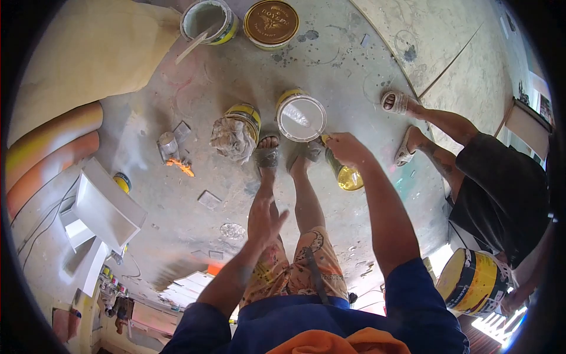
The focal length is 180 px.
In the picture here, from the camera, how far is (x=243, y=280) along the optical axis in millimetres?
353

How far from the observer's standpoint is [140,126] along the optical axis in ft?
2.233

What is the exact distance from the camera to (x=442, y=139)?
86.5 centimetres

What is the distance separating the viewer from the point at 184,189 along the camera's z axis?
927 millimetres

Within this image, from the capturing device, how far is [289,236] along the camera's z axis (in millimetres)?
1194

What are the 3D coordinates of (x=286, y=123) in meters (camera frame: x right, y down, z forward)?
(0.008, -0.183, 0.633)

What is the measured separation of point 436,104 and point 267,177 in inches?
41.12

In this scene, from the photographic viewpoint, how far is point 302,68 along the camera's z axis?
0.647 meters

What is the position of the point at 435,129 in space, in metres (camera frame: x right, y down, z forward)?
(0.924, -0.272, 0.795)

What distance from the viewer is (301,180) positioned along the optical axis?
791 millimetres

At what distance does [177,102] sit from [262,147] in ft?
1.495

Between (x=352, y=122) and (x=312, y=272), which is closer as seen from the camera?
(x=312, y=272)

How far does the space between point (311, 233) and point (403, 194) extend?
98.9cm

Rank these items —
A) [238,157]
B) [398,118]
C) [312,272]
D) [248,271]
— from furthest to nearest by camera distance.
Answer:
[398,118] → [238,157] → [312,272] → [248,271]

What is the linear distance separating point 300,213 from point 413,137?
0.734 meters

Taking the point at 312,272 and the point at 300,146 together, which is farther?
the point at 300,146

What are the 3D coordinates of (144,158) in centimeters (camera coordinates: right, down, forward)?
(-76.6, -8.8, 77.3)

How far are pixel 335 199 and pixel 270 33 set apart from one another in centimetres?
96.1

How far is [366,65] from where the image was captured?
2.124ft

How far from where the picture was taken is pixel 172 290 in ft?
5.118

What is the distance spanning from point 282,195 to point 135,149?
887mm

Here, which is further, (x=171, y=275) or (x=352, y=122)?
(x=171, y=275)

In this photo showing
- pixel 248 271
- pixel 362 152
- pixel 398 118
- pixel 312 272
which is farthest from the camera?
pixel 398 118
